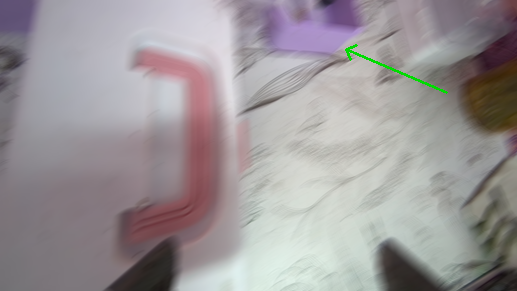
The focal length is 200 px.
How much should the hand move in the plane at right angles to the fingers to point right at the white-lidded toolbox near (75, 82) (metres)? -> 0.135 m left and 0.056 m up, then it's aligned.
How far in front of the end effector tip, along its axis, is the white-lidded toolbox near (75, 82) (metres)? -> Approximately 0.074 m.
